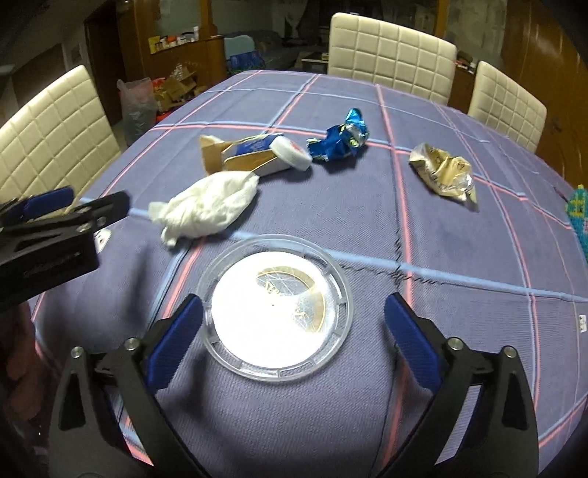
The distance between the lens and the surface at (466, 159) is 254mm.
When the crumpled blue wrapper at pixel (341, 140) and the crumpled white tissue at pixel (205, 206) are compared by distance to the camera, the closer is the crumpled white tissue.
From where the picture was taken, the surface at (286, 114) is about 292mm away.
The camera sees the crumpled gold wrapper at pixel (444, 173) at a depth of 185mm.
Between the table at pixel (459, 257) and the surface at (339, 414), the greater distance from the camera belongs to the table at pixel (459, 257).
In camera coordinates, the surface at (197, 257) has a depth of 149mm.
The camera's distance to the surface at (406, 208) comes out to 182mm.
